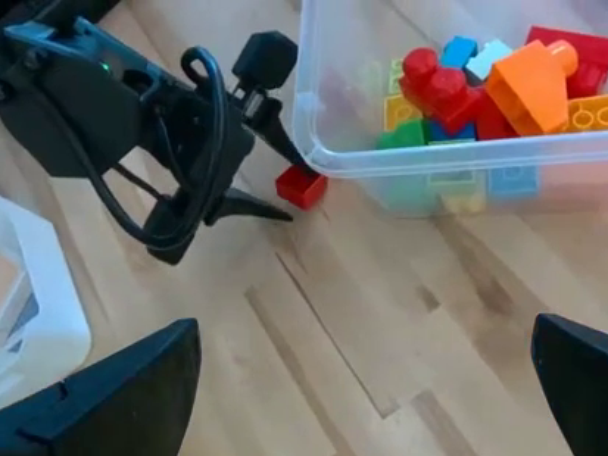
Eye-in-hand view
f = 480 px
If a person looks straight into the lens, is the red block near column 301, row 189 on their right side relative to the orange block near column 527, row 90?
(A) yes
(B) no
(A) yes
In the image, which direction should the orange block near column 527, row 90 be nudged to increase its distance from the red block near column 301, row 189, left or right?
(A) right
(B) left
(A) right
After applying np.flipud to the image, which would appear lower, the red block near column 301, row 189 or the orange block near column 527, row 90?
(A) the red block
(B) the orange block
(B) the orange block
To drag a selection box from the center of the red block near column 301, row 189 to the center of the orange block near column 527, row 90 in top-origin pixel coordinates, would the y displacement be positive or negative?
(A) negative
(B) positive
(A) negative
